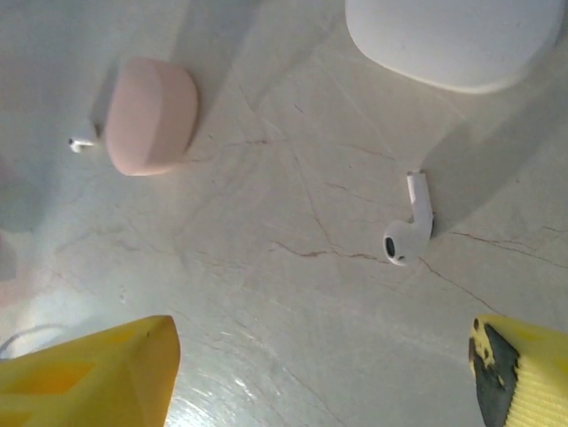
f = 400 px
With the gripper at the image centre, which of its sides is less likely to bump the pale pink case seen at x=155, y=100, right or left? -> right
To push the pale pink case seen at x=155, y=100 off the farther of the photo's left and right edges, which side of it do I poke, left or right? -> left
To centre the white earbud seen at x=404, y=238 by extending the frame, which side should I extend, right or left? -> right
